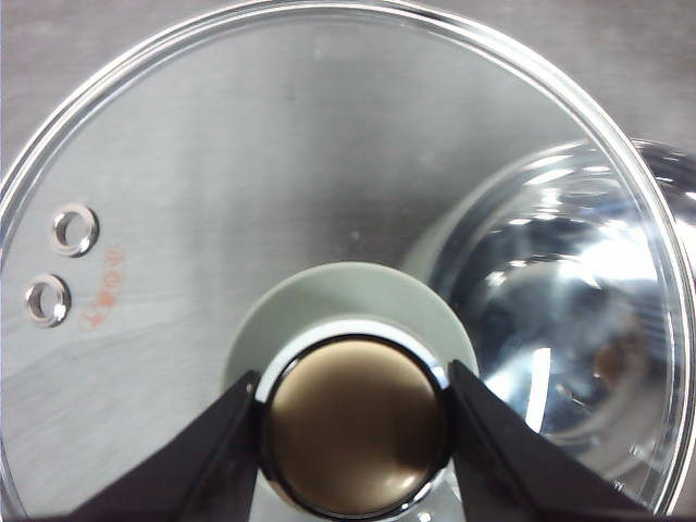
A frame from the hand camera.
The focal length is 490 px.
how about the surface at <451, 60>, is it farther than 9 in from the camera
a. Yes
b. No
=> a.
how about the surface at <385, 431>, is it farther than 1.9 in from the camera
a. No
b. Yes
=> b.
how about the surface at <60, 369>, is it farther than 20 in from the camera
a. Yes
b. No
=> b.
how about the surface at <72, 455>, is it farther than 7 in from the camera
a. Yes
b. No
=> a.
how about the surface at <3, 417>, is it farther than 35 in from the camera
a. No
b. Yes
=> a.
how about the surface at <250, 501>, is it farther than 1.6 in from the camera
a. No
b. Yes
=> b.
